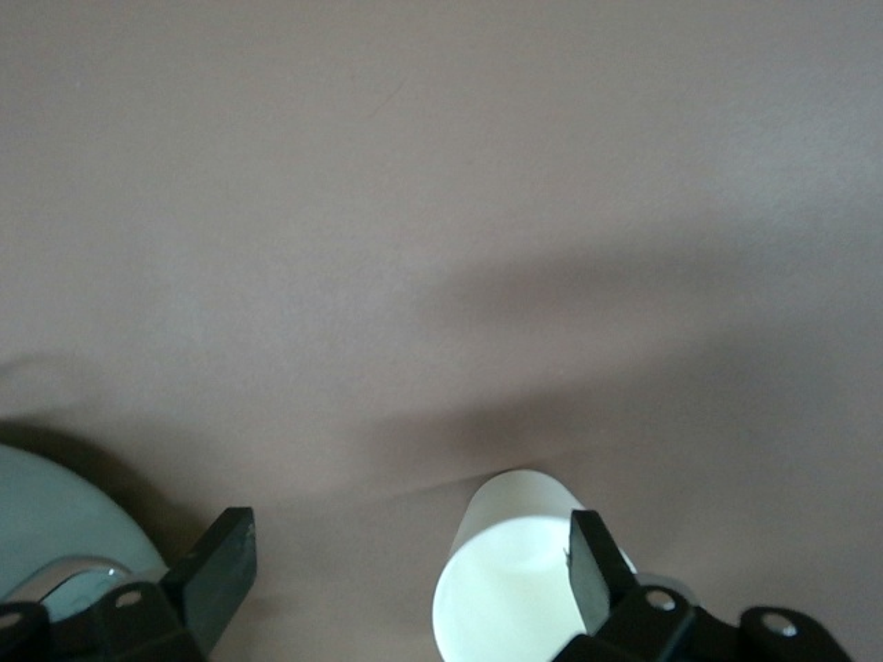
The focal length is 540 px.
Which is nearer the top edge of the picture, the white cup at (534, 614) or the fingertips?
the fingertips

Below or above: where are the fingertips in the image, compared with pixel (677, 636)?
above

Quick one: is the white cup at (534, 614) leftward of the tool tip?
no

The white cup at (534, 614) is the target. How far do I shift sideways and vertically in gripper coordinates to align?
2.0 in right, 2.8 in down

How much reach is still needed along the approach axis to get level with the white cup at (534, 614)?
2.9 in

